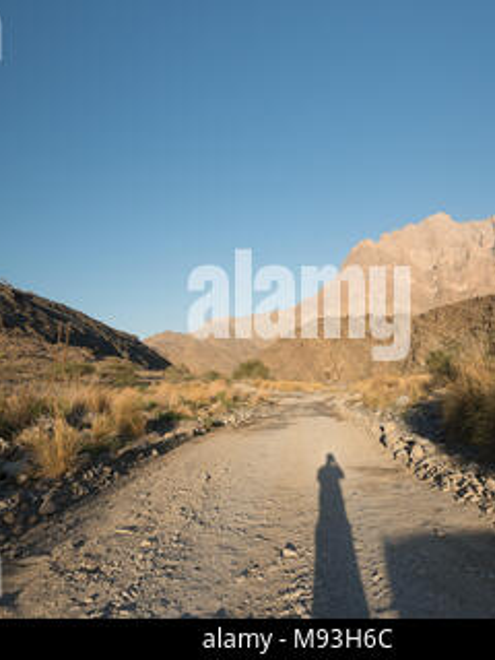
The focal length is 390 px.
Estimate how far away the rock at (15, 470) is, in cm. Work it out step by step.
Opposite edges: (1, 469), (29, 469)
Actual span ≈ 35.4 cm
Span in pixels = 29 - 1 = 28 px
Distance from the camera = focal length × actual span / span in pixels = 390 × 35.4 / 28 = 493.1 cm
